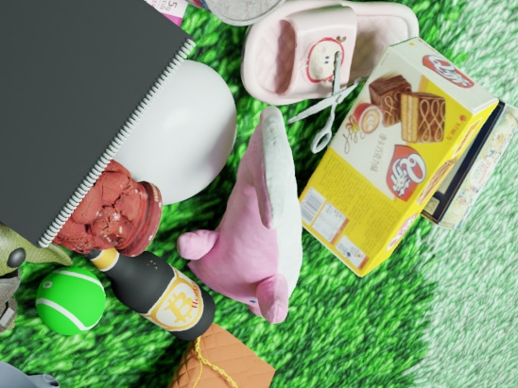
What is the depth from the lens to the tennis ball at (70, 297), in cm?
82.6
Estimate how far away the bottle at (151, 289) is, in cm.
86.9
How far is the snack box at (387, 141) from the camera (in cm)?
88.7
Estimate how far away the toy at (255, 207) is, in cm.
87.2
